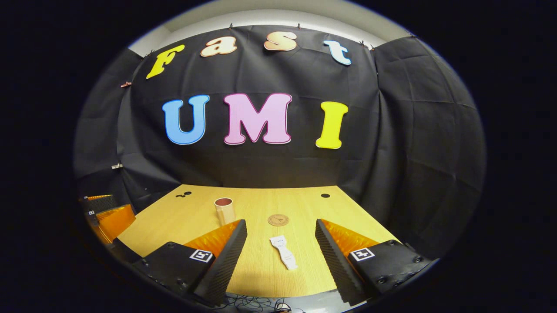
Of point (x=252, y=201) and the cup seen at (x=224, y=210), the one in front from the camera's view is the cup seen at (x=224, y=210).
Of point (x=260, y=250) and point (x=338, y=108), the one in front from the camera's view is point (x=260, y=250).
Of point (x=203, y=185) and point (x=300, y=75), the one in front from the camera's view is point (x=300, y=75).
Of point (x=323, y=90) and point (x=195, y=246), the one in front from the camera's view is point (x=195, y=246).
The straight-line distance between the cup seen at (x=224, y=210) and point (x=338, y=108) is 801 mm.
